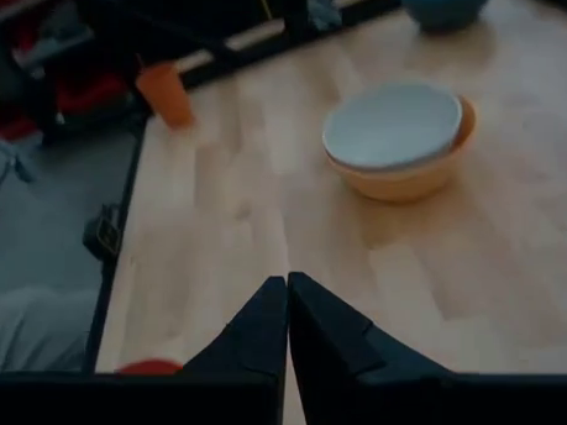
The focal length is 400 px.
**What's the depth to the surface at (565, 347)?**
Roughly 13.1 inches

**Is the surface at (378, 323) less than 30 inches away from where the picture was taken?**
Yes

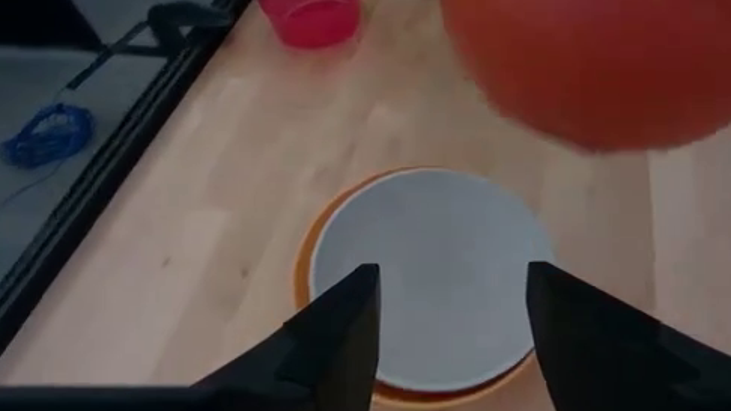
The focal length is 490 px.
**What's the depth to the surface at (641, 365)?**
Roughly 2.4 inches

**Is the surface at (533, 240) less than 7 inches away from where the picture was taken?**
No

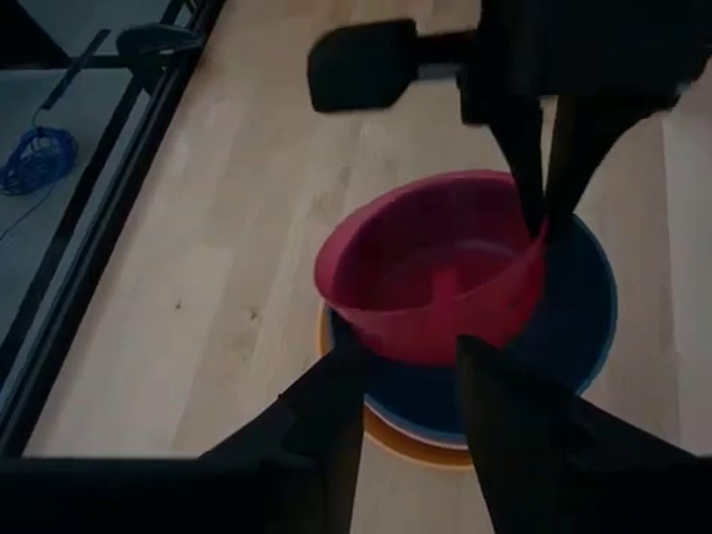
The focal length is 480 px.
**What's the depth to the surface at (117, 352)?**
Roughly 16.1 inches

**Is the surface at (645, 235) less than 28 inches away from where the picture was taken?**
Yes

